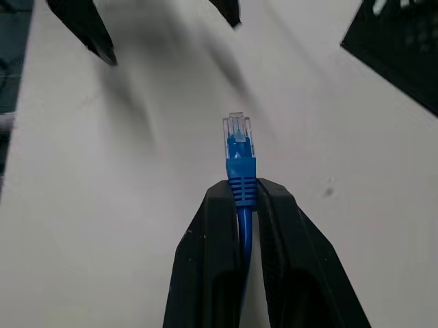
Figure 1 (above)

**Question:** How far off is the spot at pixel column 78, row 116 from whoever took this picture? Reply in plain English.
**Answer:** The camera is separated from the spot at pixel column 78, row 116 by 0.166 metres.

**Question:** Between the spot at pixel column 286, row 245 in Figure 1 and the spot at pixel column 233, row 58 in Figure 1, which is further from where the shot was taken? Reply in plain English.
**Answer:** Of the spot at pixel column 233, row 58 in Figure 1 and the spot at pixel column 286, row 245 in Figure 1, the more remote from the camera is the spot at pixel column 233, row 58 in Figure 1.

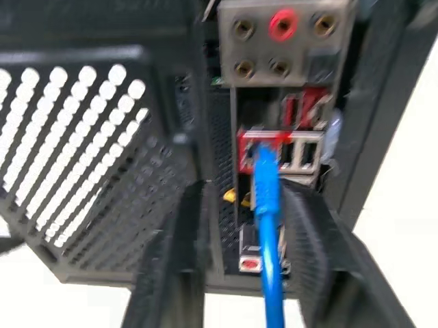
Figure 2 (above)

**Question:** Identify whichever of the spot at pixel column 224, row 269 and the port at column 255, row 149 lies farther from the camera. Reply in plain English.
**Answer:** Of the spot at pixel column 224, row 269 and the port at column 255, row 149, the one sitting further away is the spot at pixel column 224, row 269.

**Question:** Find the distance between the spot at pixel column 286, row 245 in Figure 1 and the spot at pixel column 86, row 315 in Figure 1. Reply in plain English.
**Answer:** The actual distance between the spot at pixel column 286, row 245 in Figure 1 and the spot at pixel column 86, row 315 in Figure 1 is close to 0.097 metres.

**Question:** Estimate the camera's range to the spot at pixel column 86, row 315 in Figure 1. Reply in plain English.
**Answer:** The spot at pixel column 86, row 315 in Figure 1 has a depth from the camera of 0.113 metres.

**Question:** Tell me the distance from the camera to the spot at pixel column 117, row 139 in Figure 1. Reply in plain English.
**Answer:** The z-distance from the camera to the spot at pixel column 117, row 139 in Figure 1 is 0.159 metres.

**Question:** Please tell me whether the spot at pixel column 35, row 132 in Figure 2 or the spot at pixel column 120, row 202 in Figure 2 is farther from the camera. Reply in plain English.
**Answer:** Looking at the spot at pixel column 35, row 132 in Figure 2 and the spot at pixel column 120, row 202 in Figure 2, the one further back is the spot at pixel column 120, row 202 in Figure 2.

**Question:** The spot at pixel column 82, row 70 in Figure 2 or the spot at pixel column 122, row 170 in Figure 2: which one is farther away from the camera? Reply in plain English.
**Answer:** Of the pair the spot at pixel column 82, row 70 in Figure 2 and the spot at pixel column 122, row 170 in Figure 2, the one farther out is the spot at pixel column 122, row 170 in Figure 2.

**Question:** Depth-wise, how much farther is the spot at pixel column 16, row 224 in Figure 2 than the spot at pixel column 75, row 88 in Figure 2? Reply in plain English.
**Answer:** Taking the spot at pixel column 75, row 88 in Figure 2 as the reference, the spot at pixel column 16, row 224 in Figure 2 is farther away by 0.056 metres.

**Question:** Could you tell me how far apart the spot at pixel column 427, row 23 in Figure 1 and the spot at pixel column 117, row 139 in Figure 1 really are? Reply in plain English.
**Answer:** The spot at pixel column 427, row 23 in Figure 1 and the spot at pixel column 117, row 139 in Figure 1 sit about 0.201 metres from each other.

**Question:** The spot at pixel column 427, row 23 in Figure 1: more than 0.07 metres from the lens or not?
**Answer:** yes

